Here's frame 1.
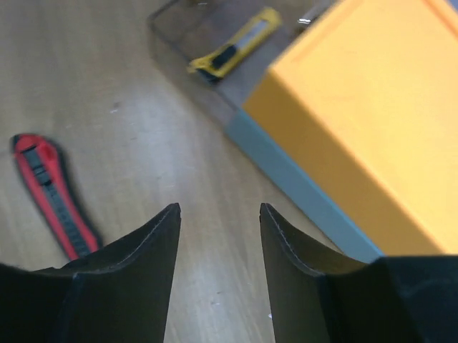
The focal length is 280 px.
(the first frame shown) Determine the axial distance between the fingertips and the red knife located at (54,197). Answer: 2.6 inches
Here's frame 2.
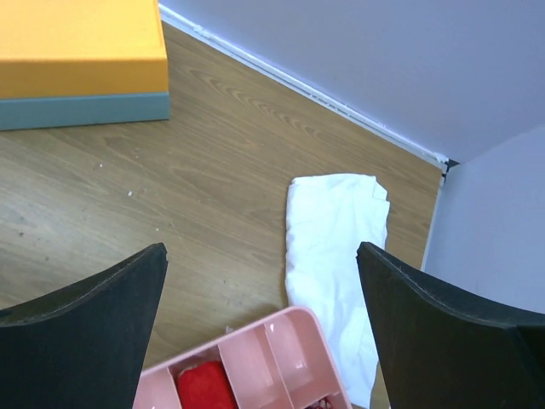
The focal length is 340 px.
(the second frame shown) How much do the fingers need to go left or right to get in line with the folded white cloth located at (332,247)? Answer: 3.7 inches to the right
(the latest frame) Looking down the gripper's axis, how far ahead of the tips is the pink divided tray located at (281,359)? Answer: 2.2 inches
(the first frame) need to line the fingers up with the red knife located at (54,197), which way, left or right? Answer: Left
